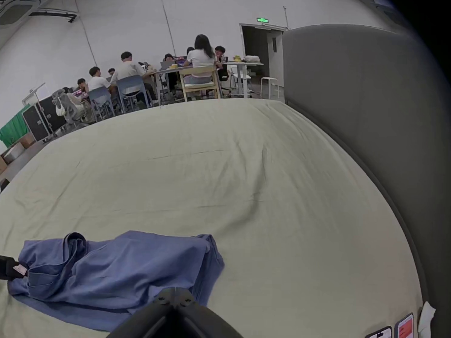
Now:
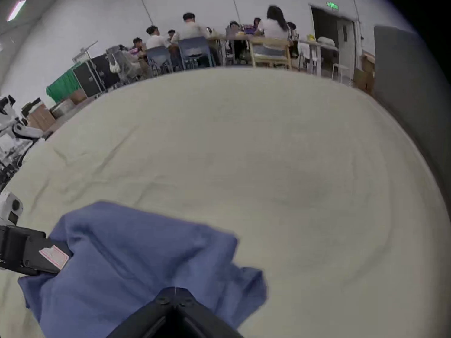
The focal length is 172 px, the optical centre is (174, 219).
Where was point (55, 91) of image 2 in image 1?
[6, 135]
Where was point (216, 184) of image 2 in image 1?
[117, 211]
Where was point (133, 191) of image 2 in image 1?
[71, 224]
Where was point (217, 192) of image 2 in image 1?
[117, 215]
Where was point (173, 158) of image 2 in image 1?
[94, 199]
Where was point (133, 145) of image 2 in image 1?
[71, 192]
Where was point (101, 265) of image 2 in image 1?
[53, 259]
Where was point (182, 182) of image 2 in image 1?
[98, 213]
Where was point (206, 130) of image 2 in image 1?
[116, 175]
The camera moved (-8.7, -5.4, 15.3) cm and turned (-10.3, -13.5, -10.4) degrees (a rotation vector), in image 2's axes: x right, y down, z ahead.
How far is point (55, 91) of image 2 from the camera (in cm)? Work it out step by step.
Same point in image 1: (6, 135)
Lens distortion: too large to triangulate
Estimated depth ≈ 526.1 cm
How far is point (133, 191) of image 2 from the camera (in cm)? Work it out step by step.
Same point in image 1: (71, 224)
Lens distortion: too large to triangulate
Estimated depth ≈ 27.2 cm
